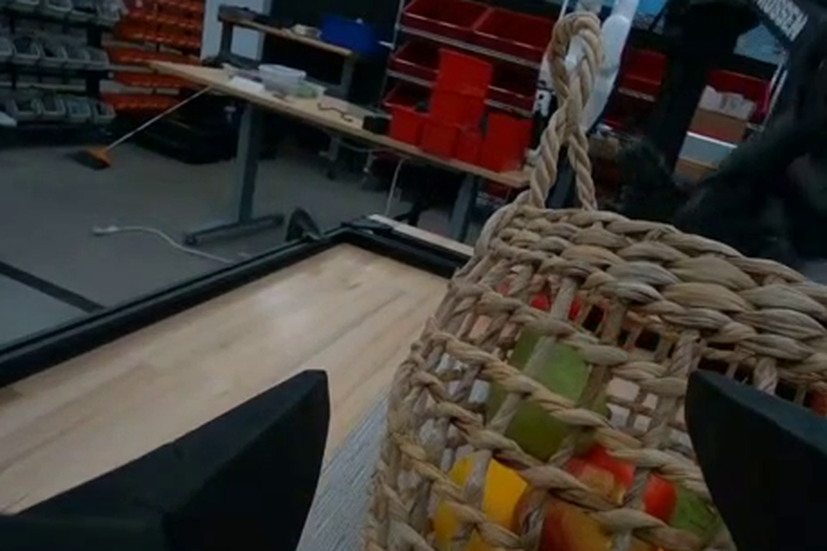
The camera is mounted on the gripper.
the basket at pixel x=658, y=346 side-to-side offset relative to the gripper: 50mm right
the basket at pixel x=658, y=346 ahead of fingertips along the gripper's axis: 69mm
